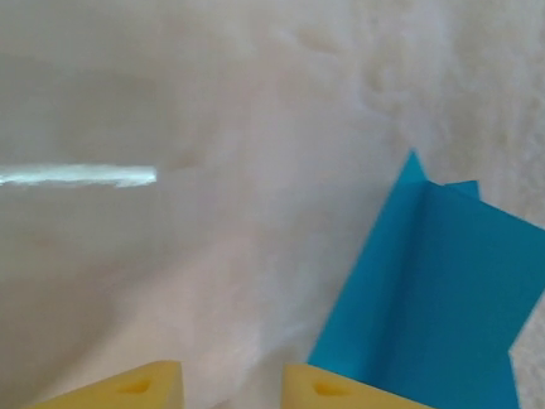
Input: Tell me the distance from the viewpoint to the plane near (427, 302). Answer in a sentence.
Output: From the viewpoint of this photo, the plane near (427, 302) is 0.187 metres away.
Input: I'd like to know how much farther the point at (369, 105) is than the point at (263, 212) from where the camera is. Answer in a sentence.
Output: The additional distance from the camera to the point at (369, 105), beyond the point at (263, 212), is 0.036 metres.
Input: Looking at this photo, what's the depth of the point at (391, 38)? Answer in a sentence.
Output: From where the picture was taken, the point at (391, 38) is about 0.175 metres away.
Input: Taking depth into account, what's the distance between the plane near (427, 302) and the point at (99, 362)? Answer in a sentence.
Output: The 3D distance between the plane near (427, 302) and the point at (99, 362) comes to 0.128 metres.
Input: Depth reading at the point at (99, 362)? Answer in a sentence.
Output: The point at (99, 362) is at a depth of 0.099 metres.
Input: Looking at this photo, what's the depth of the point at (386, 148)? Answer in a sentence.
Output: As far as I can tell, the point at (386, 148) is 0.183 metres from the camera.
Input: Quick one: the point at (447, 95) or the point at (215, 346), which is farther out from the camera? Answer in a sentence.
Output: Measured from the camera, the farther of the point at (215, 346) and the point at (447, 95) is the point at (447, 95).
